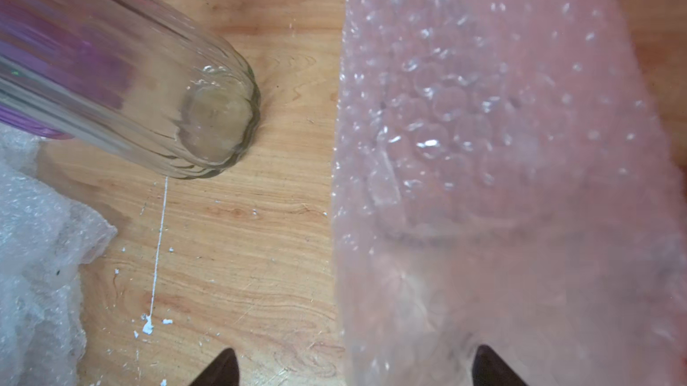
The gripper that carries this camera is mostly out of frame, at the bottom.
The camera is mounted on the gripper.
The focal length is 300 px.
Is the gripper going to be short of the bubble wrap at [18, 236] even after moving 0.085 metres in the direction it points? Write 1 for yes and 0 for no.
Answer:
1
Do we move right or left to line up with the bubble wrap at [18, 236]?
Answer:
Left, I think.
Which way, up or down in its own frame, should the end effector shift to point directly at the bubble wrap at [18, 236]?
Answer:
It's down.
